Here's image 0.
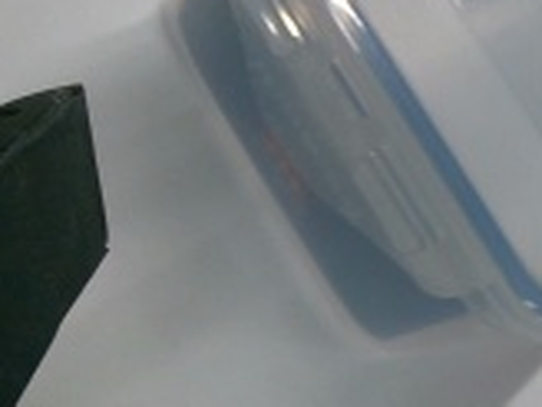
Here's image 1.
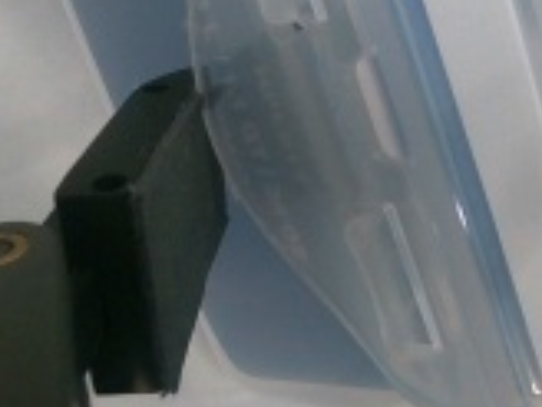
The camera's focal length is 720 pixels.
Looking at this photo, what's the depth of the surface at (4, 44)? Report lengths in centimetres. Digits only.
13
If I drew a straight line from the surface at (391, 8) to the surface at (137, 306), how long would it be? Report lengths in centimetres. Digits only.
4
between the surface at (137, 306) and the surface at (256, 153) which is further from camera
surface at (256, 153)
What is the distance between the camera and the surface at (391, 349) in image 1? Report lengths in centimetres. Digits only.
9
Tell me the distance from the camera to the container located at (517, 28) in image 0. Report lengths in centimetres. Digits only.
14
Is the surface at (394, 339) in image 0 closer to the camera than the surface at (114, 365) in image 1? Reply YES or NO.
NO
